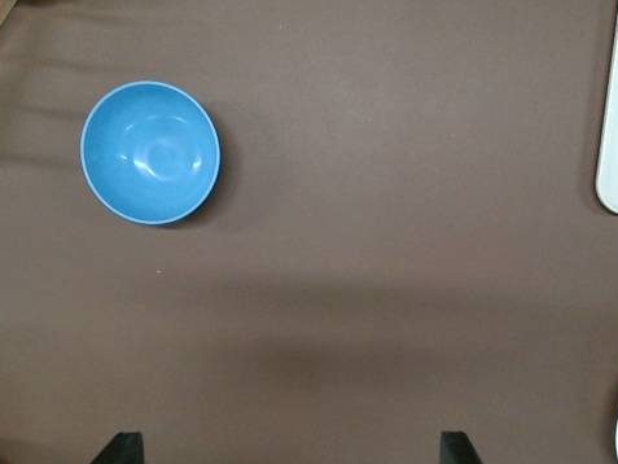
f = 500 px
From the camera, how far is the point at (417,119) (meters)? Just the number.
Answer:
0.516
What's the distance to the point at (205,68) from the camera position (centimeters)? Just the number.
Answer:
52.4
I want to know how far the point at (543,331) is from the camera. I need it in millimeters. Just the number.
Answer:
528
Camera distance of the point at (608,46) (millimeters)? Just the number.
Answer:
498
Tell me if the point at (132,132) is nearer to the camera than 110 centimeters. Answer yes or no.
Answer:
Yes
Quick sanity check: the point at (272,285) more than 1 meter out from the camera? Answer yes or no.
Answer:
No
